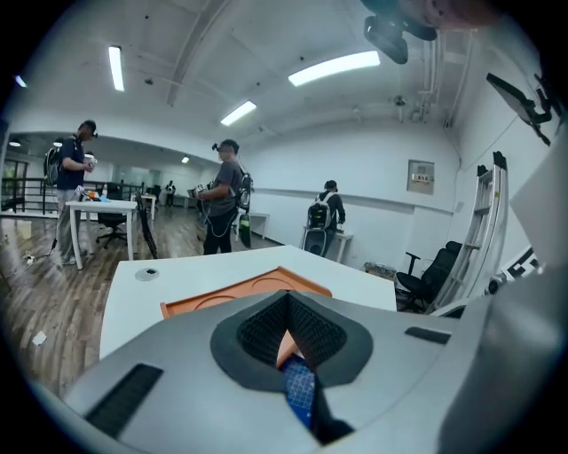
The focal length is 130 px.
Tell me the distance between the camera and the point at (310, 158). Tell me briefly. That's 2.85m.
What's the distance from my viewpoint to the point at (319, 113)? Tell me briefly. Around 2.27m.
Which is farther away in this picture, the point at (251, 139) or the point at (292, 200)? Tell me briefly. The point at (251, 139) lies farther out.
